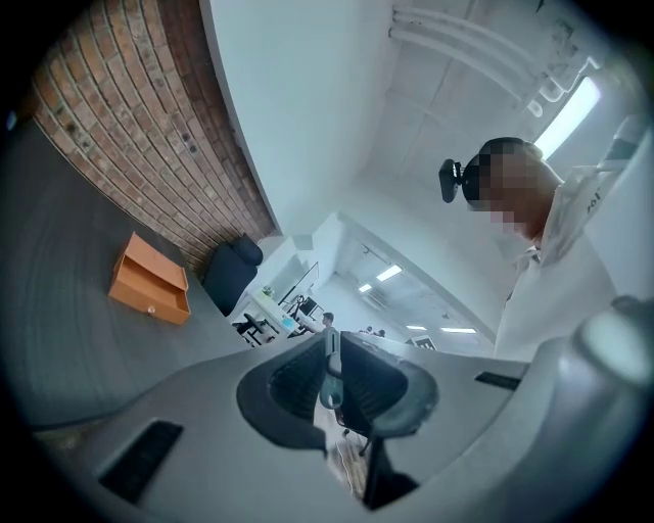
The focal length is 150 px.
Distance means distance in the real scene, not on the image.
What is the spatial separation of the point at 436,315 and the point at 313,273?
389.9 cm

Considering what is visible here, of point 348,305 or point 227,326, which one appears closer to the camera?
point 227,326

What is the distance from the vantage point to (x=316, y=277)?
3.38 meters

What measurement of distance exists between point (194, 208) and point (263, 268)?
0.86 m

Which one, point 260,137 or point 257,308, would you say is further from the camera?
point 257,308

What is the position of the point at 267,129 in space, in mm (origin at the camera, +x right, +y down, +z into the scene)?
(-325, -692, 647)

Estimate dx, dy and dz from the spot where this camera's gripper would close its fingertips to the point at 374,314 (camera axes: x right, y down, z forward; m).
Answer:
(1.692, 1.986, 5.278)

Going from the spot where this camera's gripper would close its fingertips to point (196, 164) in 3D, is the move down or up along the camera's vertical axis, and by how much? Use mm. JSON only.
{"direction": "up", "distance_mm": 536}

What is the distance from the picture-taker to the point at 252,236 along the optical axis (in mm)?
1345

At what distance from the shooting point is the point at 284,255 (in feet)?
5.63

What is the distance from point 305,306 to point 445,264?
3525 millimetres

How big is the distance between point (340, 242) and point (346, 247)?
402mm

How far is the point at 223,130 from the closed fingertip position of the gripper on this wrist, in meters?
1.00

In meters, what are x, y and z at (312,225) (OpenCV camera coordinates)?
(-0.169, -0.353, 1.587)

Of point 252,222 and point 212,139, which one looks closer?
point 212,139

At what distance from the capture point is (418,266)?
1610mm

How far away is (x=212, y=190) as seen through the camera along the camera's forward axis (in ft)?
2.44

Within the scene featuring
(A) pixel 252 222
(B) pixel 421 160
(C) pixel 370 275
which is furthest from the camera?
(C) pixel 370 275

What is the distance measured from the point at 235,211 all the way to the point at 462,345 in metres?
6.57

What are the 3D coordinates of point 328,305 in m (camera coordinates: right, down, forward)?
(0.007, 1.673, 5.342)

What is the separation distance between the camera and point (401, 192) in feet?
6.56

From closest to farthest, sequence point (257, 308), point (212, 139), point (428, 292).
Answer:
point (212, 139), point (257, 308), point (428, 292)

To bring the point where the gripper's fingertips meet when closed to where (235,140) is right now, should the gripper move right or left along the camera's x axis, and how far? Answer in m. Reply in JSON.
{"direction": "left", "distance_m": 0.522}

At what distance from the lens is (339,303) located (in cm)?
540.2

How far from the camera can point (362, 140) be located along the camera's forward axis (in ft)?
4.91

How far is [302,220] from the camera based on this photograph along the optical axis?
1605 mm

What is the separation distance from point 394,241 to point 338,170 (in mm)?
1029
